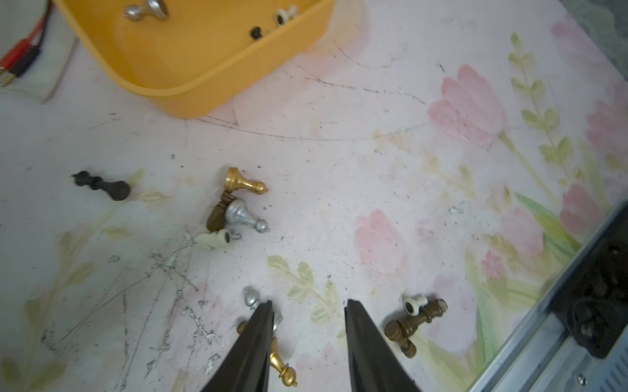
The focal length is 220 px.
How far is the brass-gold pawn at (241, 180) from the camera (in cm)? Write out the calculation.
True span ~ 3.5 cm
Edge pixels: (225, 179), (262, 182)
Span in pixels = sqrt((262 - 225)**2 + (182 - 179)**2) = 37 px
Distance from the camera = focal length * true span / span in pixels = 220 * 3.5 / 37 = 20.8 cm
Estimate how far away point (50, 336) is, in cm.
19.1
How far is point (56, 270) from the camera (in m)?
0.199
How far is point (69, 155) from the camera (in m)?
0.215
